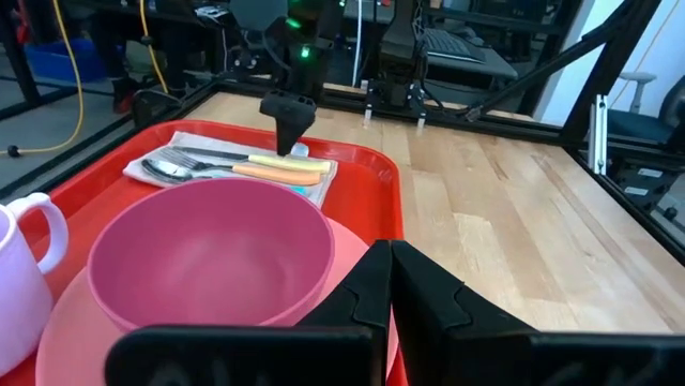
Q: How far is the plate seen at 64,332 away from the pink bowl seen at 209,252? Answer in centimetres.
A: approx. 10.4cm
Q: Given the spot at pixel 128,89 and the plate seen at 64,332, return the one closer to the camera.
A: the plate seen at 64,332
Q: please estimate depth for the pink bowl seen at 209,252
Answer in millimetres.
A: approx. 285mm
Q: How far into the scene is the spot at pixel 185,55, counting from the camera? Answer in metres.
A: approx. 2.049m
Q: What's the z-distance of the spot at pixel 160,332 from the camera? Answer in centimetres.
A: approx. 3.6cm
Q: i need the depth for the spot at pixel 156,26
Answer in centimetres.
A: approx. 188.6cm
